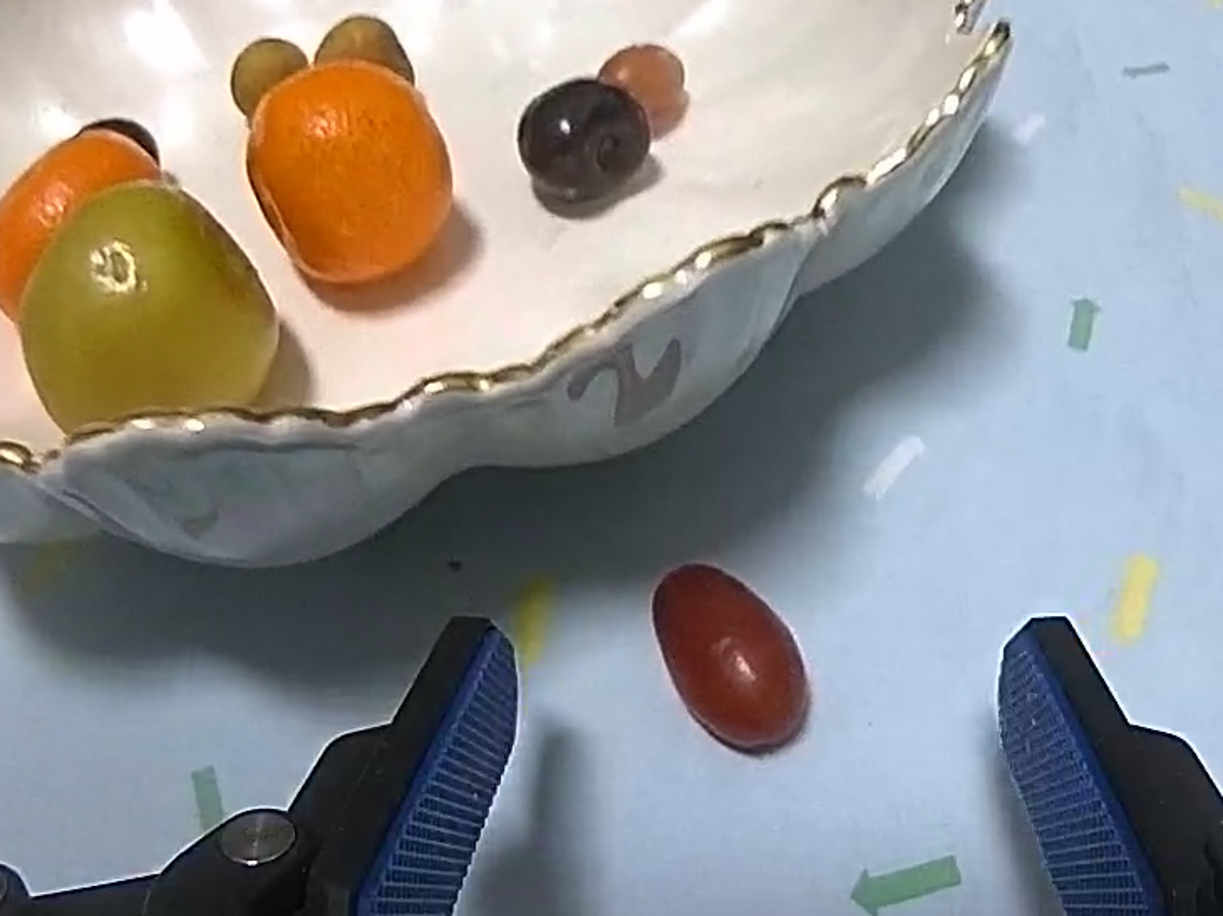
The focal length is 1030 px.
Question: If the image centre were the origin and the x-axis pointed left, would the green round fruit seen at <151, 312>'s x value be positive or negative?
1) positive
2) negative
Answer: 1

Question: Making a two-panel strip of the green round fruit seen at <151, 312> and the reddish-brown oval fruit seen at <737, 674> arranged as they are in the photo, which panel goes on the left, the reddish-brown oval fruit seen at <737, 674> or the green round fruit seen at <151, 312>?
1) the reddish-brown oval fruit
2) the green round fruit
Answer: 2

